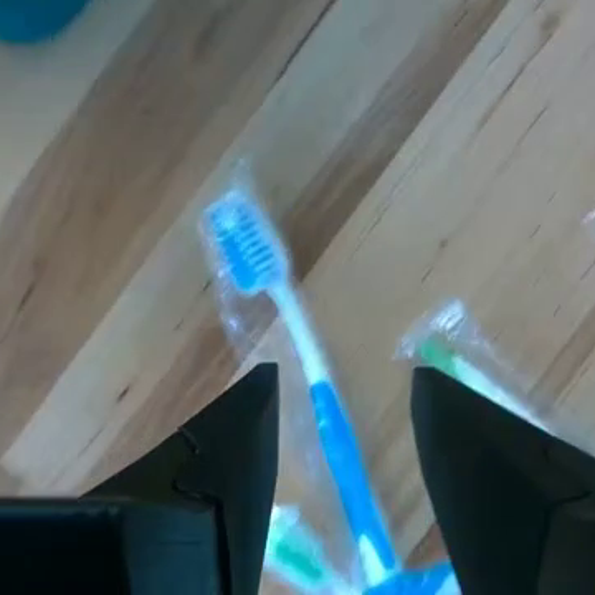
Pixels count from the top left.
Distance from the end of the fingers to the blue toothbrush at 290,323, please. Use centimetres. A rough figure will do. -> 7 cm
